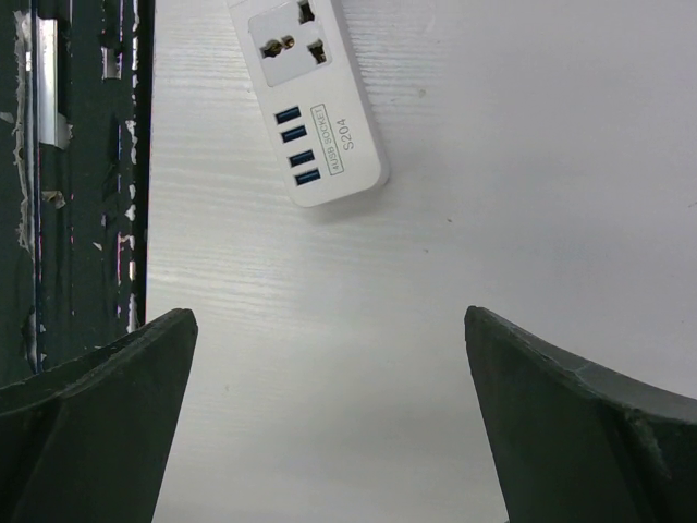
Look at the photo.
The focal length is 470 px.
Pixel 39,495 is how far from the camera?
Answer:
Approximately 7.0 centimetres
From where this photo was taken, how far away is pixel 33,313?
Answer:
Approximately 27.6 centimetres
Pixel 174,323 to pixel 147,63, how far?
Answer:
Approximately 19.5 centimetres
